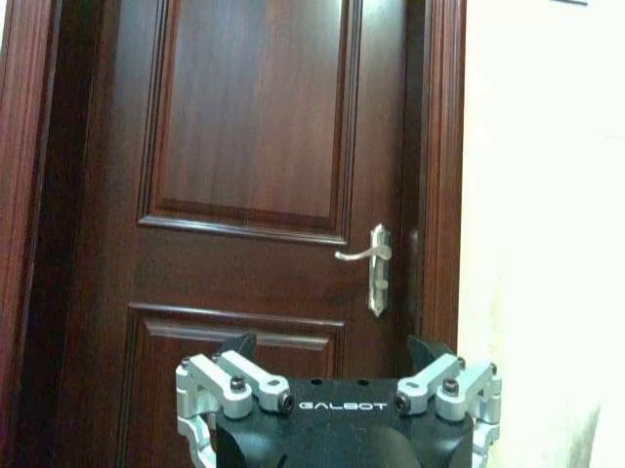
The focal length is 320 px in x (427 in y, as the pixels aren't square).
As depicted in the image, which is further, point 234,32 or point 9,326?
point 234,32

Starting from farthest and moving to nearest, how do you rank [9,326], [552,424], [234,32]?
[234,32], [552,424], [9,326]

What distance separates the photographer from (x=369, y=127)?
0.711 meters

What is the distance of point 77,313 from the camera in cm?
63.6

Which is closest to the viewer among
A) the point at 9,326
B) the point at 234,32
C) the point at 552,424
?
the point at 9,326

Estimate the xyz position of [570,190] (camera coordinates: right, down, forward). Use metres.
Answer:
(0.504, -0.073, 0.634)

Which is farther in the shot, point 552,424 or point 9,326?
point 552,424

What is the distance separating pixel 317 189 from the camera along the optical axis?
2.272 feet

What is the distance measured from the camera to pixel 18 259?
0.521 metres

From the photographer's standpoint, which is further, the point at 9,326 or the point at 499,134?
the point at 499,134

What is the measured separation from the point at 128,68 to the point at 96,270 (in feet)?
1.075

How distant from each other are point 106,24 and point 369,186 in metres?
0.624

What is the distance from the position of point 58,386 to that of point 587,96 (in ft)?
3.788

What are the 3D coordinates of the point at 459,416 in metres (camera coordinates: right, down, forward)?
(0.055, 0.053, 0.125)

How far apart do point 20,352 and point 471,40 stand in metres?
0.932

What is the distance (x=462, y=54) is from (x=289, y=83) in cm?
35.7

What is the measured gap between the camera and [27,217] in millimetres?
528

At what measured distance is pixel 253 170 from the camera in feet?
2.239

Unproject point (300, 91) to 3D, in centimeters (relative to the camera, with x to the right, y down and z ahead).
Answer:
(-4.3, -24.6, 70.2)

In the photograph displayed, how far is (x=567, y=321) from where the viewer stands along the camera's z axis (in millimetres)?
612

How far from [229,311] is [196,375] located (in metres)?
0.529

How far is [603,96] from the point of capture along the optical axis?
65.6 cm

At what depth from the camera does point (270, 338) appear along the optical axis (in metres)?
0.666
